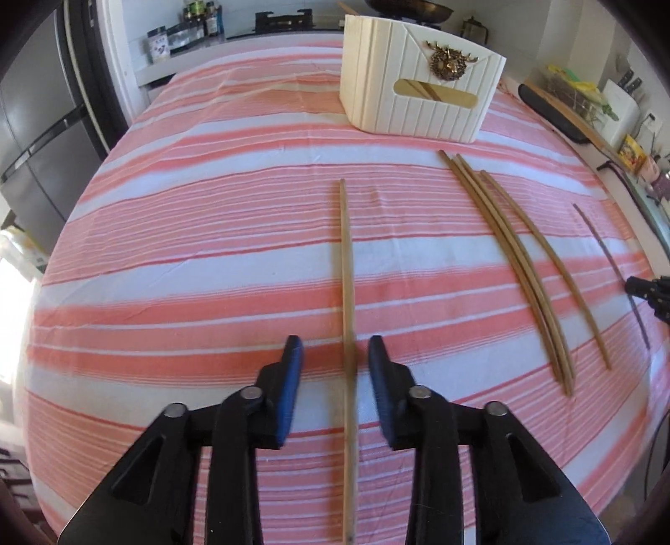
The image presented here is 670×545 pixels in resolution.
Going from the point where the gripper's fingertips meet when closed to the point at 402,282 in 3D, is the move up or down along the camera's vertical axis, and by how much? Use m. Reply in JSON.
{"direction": "up", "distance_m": 0.032}

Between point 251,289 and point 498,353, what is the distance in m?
0.15

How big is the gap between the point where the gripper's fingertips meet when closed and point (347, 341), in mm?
8

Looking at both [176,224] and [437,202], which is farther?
[437,202]

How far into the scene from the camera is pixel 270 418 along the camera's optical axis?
7.1 centimetres

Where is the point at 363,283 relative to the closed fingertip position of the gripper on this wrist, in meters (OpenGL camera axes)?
(0.018, 0.032, -0.019)

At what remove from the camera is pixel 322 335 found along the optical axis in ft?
0.43

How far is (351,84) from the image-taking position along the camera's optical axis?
0.712 feet

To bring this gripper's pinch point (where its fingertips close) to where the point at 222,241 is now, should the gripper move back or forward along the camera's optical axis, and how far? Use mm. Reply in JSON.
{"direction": "forward", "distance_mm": 29}

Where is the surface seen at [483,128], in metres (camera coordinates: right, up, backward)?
(0.219, 0.216, -0.281)

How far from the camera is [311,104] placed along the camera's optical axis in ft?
0.87

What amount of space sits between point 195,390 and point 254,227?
109mm

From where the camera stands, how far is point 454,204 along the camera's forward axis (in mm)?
189

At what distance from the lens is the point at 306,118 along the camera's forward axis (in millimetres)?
244

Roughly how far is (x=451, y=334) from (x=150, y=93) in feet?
2.77

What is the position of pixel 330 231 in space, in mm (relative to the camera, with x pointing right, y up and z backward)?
(-1, 30, -167)

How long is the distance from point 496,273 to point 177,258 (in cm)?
22.1

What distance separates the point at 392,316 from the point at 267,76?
435mm

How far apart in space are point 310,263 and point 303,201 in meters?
0.05

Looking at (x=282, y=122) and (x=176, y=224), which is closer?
(x=176, y=224)

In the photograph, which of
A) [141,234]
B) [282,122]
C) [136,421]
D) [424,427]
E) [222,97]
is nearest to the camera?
[424,427]

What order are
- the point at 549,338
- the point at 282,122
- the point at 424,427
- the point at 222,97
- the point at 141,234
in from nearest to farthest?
the point at 424,427 → the point at 549,338 → the point at 141,234 → the point at 282,122 → the point at 222,97

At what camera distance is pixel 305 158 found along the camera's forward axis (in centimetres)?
20.5

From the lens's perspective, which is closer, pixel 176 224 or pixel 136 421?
pixel 136 421

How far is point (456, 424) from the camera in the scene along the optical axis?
6.1 cm

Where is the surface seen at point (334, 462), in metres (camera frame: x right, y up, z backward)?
(0.001, -0.087, -0.100)

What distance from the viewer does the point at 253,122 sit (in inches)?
9.33
